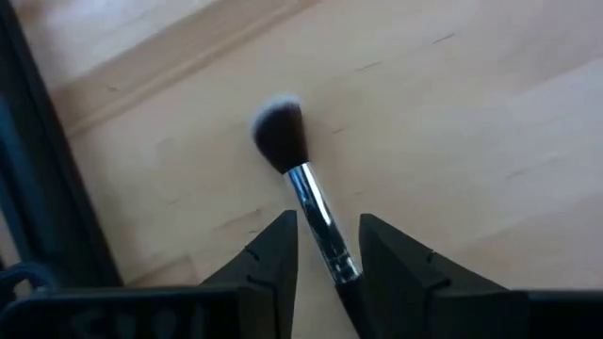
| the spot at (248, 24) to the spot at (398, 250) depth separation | 2.0 inches. |
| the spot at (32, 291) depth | 4.7 inches. |
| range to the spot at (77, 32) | 5.4 inches. |
